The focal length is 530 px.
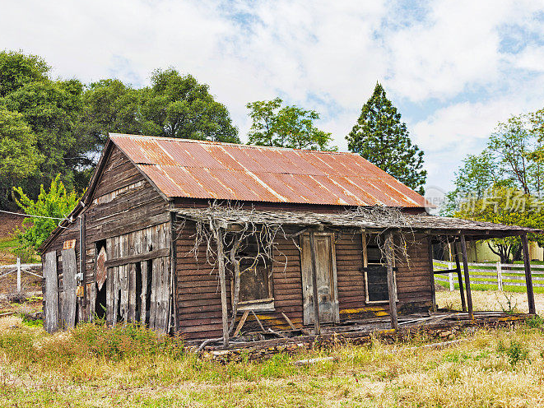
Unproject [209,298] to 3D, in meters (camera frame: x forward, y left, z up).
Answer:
(12.84, 1.51, -2.27)

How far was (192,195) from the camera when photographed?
43.1 feet

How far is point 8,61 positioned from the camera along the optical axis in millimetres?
45466

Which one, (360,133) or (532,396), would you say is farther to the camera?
(360,133)

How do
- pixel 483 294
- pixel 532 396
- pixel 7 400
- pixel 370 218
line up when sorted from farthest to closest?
pixel 483 294 > pixel 370 218 > pixel 7 400 > pixel 532 396

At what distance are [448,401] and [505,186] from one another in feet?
114

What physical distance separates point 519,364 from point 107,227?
38.1ft

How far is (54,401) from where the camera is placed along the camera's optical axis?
28.0 feet

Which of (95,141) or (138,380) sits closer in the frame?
(138,380)

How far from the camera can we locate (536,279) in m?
24.3

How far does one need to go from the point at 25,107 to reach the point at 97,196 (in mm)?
31001

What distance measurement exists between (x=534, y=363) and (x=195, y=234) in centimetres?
768

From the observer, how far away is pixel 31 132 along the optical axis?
41312 mm

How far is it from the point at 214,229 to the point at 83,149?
130ft

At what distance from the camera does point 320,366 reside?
1035cm

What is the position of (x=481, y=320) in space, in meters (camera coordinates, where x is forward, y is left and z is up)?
(14.37, -5.67, -3.16)

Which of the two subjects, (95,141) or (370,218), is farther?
(95,141)

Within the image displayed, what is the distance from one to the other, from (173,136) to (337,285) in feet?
110

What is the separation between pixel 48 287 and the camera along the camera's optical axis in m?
19.5

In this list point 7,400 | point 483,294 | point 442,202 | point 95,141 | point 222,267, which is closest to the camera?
point 7,400

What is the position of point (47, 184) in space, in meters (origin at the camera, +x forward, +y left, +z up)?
(43.15, 18.16, 1.57)

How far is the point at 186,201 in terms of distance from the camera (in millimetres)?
13210

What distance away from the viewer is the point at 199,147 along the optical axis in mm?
17514
